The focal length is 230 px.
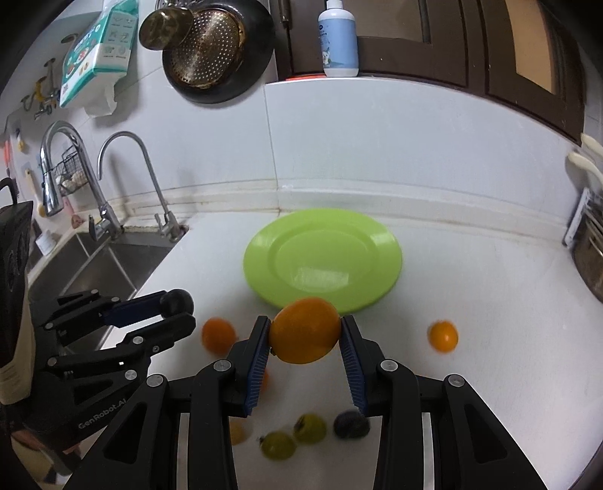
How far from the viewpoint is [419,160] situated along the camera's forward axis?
0.34 meters

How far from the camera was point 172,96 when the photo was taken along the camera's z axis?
1.065 feet

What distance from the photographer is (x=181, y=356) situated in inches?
8.91

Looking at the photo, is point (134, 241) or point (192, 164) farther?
point (134, 241)

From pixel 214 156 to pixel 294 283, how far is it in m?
0.31

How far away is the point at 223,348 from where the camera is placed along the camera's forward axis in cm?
21.2

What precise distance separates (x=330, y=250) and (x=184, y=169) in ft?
1.22

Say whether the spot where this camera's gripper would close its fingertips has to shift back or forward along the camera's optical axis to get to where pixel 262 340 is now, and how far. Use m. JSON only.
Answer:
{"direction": "back", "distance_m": 0.036}

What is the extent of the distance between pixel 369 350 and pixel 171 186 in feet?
1.86

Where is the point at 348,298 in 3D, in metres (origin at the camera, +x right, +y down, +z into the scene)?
(0.050, 0.045, 0.258)

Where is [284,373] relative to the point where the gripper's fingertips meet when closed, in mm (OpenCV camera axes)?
(-21, 76, 81)

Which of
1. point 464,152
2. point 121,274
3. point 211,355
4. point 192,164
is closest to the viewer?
point 211,355

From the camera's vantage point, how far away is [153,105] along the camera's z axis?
1.107ft

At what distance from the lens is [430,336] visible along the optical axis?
0.689 ft

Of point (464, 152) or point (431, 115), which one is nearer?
point (431, 115)

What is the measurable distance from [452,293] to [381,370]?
253mm

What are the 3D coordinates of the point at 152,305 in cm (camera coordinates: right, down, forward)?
(-11.2, 3.4, 14.3)

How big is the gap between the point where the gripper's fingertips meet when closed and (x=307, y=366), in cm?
11.0

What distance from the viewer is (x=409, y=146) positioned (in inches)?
12.77

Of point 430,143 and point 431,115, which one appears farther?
point 430,143

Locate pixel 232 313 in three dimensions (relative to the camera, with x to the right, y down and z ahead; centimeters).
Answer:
(-8.9, 6.7, 27.2)

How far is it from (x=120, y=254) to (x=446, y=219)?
71.3 cm

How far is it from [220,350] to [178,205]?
1.379 feet

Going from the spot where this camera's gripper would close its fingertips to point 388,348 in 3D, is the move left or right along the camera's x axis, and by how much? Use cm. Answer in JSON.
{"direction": "right", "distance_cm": 8.6}

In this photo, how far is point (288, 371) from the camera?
0.21 metres

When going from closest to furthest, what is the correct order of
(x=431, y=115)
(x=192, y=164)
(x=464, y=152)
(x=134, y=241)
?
(x=431, y=115), (x=464, y=152), (x=192, y=164), (x=134, y=241)

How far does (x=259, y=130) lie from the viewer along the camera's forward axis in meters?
0.36
